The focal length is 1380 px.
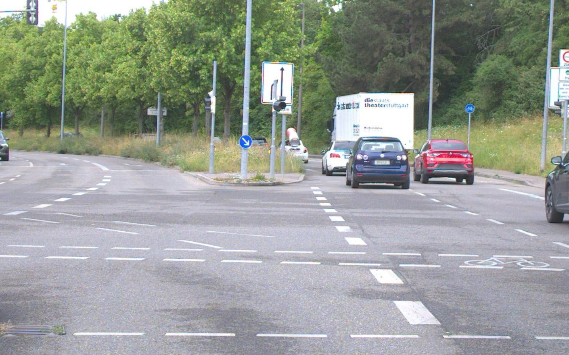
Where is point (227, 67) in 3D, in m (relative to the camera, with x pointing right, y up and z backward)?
(-2.15, 4.15, -52.15)

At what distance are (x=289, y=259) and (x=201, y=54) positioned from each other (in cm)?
4490

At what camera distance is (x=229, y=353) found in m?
9.69

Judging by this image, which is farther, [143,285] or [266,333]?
[143,285]

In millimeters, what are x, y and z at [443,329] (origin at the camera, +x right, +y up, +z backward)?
(1246, -1183, -10863)

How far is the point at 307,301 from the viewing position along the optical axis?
12508mm

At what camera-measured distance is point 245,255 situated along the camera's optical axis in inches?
688

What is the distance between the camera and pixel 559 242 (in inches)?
812

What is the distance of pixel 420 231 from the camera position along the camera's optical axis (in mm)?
22539

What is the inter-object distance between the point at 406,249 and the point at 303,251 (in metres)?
1.48

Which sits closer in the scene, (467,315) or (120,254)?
(467,315)

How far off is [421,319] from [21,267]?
220 inches

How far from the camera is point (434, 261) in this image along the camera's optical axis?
660 inches

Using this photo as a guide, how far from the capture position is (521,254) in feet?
59.5

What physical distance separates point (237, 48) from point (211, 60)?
4.19 feet

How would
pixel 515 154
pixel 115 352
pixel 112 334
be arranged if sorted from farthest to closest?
pixel 515 154, pixel 112 334, pixel 115 352

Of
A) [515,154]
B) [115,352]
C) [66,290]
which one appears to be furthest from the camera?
[515,154]

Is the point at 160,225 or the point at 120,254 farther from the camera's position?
the point at 160,225

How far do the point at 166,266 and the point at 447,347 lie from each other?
6.16 meters

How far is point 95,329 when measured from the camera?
421 inches

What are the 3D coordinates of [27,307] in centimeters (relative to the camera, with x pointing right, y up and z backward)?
(-216, -109, -1170)

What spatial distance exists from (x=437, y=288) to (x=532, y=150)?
162ft

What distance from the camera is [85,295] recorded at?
1271cm
